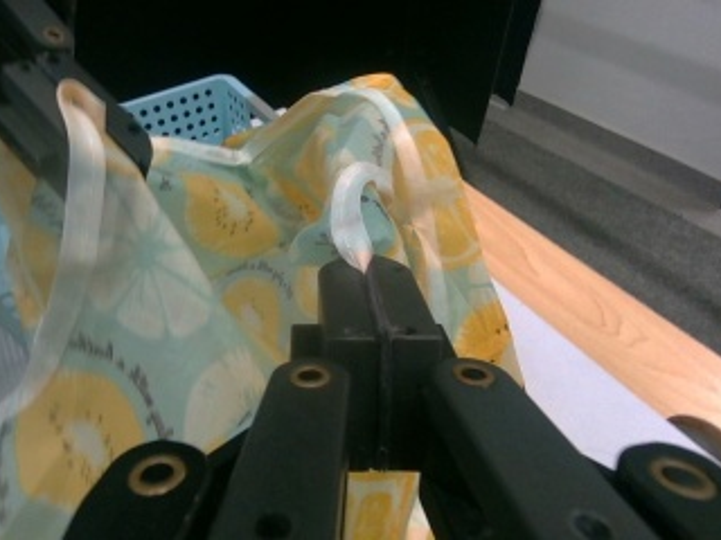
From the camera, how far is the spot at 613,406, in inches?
About 13.5 inches.

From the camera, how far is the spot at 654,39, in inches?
About 56.7 inches.

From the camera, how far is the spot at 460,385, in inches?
About 2.7 inches.

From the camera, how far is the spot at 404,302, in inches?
About 3.5 inches.

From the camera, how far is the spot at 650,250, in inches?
About 54.4 inches.

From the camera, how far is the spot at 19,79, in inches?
About 3.5 inches.

